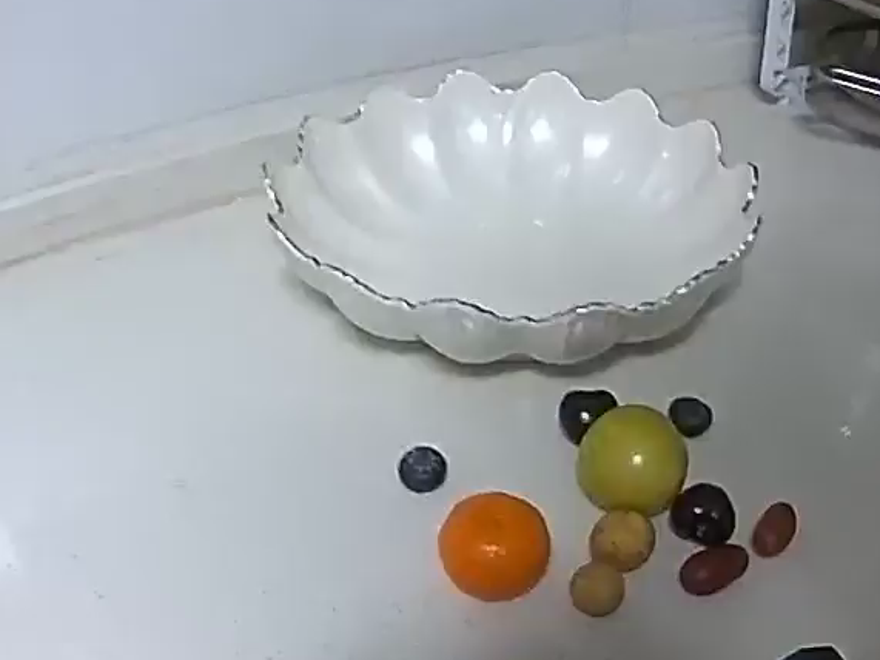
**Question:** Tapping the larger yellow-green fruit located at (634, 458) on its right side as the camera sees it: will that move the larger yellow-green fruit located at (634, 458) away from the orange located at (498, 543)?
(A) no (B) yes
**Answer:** (A) no

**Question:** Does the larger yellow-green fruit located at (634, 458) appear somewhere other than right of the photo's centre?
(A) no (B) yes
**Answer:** (A) no

